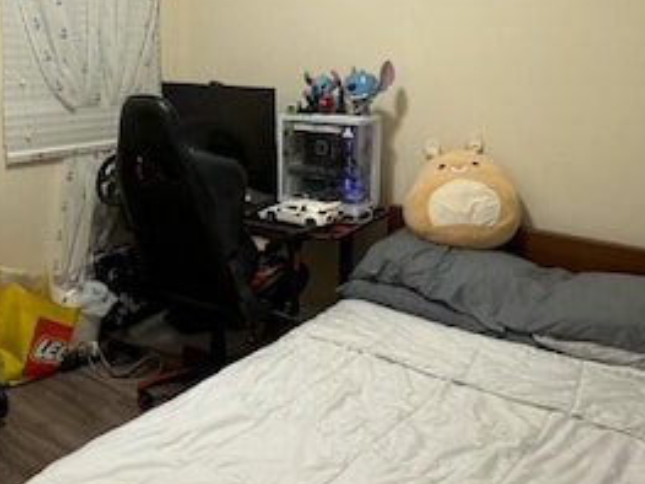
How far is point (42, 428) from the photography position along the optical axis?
2.35 meters

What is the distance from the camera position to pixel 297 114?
268 centimetres

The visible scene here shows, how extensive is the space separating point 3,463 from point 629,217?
2.31 metres

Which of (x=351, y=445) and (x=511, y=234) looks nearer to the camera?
(x=351, y=445)

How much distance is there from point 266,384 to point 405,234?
993mm

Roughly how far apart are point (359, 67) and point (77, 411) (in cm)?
183

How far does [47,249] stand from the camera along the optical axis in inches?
112

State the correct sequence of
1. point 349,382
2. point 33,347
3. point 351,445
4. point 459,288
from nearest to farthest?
point 351,445 < point 349,382 < point 459,288 < point 33,347

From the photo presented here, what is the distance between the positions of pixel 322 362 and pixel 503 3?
149 cm

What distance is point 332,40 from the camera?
2809 millimetres

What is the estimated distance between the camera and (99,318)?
2859 millimetres

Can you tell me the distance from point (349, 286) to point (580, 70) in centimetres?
112

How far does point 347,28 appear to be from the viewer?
2.76 m

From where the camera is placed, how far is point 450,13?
249 centimetres

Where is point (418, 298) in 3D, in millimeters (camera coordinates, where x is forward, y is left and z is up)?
(2267, -314, -181)

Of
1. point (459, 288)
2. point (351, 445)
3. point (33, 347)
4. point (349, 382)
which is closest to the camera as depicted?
point (351, 445)

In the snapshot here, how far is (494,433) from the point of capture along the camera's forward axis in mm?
1590

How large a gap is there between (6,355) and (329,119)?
1670 mm

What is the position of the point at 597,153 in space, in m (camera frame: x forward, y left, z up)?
(2.35, -0.95, 0.33)

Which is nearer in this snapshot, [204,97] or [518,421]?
[518,421]

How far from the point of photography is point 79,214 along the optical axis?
2896 mm

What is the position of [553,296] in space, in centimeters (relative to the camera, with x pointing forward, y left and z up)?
(214, -72, -16)
